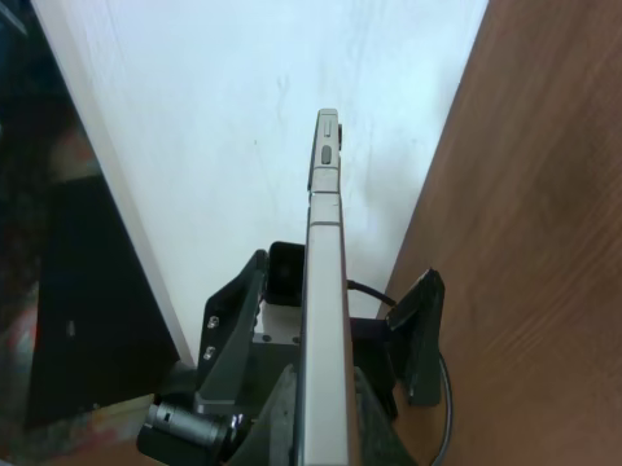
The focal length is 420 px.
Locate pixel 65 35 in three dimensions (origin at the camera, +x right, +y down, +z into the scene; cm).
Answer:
(-18.9, -15.2, 33.1)

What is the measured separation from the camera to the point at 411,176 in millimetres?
555

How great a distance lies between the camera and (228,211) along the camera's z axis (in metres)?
0.516

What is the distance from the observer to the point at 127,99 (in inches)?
14.97

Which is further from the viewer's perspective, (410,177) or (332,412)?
(410,177)

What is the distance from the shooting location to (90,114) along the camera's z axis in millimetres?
387

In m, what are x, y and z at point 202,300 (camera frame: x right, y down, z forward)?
(-0.162, 0.103, 0.643)

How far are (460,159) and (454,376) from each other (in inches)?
12.07

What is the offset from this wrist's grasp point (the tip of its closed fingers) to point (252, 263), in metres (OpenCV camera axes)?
(-0.033, -0.020, 0.113)

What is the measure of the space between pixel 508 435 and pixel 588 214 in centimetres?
29.7

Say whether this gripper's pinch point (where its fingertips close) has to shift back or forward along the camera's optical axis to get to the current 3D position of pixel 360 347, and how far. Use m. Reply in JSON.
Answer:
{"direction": "forward", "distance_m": 0.180}

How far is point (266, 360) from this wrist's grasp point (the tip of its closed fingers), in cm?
17.7

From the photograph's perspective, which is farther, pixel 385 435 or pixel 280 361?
pixel 280 361

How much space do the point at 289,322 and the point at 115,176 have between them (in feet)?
0.889

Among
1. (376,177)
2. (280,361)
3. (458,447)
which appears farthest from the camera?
(458,447)

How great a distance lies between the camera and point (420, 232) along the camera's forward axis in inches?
23.97

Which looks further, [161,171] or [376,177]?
[376,177]

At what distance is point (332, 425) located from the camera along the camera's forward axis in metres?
0.066

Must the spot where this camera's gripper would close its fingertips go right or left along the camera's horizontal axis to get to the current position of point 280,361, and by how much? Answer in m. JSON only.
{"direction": "left", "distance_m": 0.023}

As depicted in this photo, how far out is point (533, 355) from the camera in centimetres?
41.6

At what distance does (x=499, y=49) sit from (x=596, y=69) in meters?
0.111

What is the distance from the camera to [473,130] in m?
0.448

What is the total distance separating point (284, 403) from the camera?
0.074 meters

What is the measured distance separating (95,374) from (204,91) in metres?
0.981

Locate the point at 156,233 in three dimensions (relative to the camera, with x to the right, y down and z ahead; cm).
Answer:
(-18.4, 0.1, 51.2)

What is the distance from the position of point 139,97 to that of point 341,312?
0.366 m

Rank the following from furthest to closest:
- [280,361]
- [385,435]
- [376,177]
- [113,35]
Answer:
[376,177]
[113,35]
[280,361]
[385,435]
